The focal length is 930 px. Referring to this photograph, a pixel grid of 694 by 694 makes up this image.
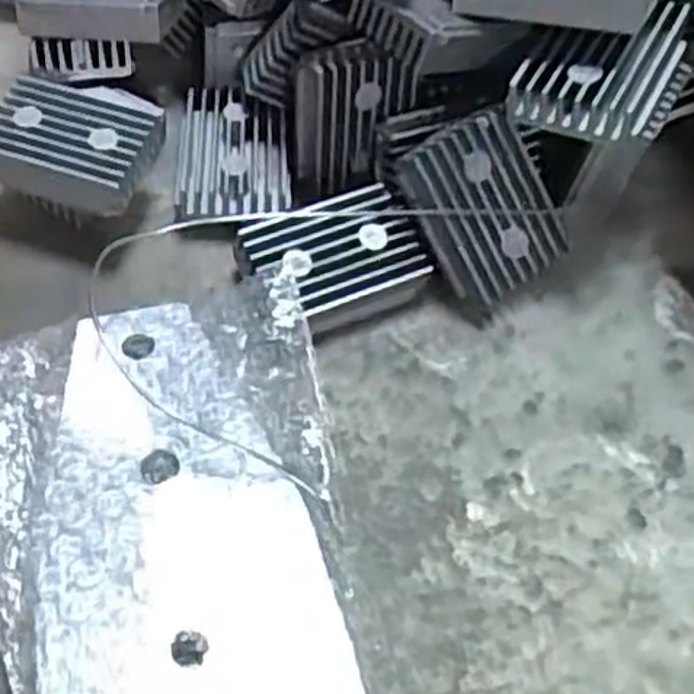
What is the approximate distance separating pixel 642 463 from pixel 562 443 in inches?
0.74

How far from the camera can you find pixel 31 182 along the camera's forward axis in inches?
9.44

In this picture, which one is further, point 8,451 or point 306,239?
point 306,239

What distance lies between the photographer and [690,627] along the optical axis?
8.80 inches

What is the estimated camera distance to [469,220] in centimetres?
24.7

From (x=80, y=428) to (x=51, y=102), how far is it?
9.9cm

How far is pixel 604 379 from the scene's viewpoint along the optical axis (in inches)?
10.09

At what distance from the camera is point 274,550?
197mm

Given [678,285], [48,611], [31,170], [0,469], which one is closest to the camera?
[48,611]

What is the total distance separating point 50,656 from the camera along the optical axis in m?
0.177

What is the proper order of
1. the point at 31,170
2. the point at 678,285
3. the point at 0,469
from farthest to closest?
the point at 678,285 → the point at 31,170 → the point at 0,469

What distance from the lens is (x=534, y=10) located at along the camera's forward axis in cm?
23.1

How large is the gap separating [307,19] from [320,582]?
0.490 ft

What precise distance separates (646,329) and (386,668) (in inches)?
4.67

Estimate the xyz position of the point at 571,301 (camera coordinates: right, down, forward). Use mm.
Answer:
(61, -13, 270)

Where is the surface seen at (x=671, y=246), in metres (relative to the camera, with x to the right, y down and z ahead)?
(0.092, -0.030, 0.284)

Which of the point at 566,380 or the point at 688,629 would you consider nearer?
the point at 688,629

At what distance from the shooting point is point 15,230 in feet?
0.863

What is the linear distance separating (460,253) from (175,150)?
0.310ft

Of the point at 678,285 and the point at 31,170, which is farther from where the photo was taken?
the point at 678,285

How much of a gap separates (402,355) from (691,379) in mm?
76

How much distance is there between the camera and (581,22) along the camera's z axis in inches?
9.06

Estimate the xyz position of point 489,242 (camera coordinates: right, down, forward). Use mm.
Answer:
(37, -28, 253)
